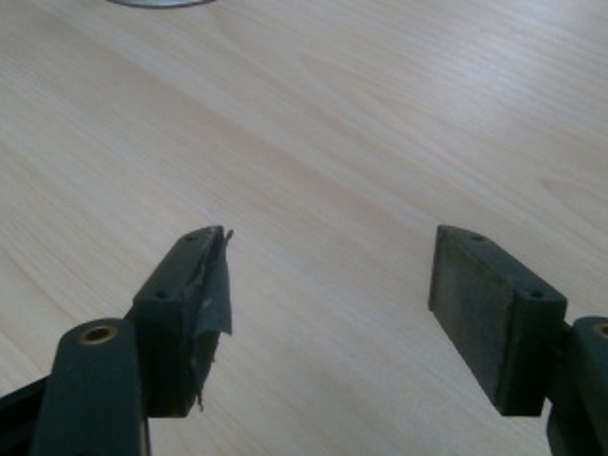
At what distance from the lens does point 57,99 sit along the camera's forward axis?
22.1 cm

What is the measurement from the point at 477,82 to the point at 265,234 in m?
0.155

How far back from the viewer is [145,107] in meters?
0.221

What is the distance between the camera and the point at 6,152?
0.203 meters

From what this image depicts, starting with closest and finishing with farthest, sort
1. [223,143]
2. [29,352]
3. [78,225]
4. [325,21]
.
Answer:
[29,352]
[78,225]
[223,143]
[325,21]

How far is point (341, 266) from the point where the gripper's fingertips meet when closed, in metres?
0.070

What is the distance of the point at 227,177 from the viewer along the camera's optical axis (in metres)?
0.201

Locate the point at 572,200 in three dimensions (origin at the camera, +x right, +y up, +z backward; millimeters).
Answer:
(130, 13, -202)

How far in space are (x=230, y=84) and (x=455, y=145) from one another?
4.98 inches

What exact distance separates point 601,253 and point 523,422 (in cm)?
8.8

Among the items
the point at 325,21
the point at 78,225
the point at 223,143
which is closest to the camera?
the point at 78,225

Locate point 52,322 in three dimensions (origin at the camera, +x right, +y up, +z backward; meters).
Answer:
(-0.102, -0.038, -0.164)

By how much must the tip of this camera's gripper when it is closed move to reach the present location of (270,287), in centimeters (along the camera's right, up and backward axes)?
(-2.0, -1.9, -6.2)

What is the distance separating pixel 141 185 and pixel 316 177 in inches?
3.33

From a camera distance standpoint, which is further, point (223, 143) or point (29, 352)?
point (223, 143)

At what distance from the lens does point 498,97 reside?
0.768ft

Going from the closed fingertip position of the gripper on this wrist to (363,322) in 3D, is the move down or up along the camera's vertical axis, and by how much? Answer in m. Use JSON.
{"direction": "down", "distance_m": 0.032}

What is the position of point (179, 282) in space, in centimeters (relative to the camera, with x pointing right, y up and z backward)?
(-2.2, -1.0, -7.3)

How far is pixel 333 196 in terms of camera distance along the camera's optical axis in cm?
19.8

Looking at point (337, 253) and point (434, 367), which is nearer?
point (434, 367)

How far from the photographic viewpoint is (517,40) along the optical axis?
0.259 meters

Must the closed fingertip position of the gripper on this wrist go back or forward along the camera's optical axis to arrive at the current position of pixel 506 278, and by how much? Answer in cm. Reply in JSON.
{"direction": "back", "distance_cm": 3.7}

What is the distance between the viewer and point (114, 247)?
0.180 metres

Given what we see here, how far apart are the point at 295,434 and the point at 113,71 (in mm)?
214

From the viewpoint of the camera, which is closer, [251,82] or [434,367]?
[434,367]

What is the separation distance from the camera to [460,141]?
0.217m

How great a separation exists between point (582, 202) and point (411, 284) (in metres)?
0.099
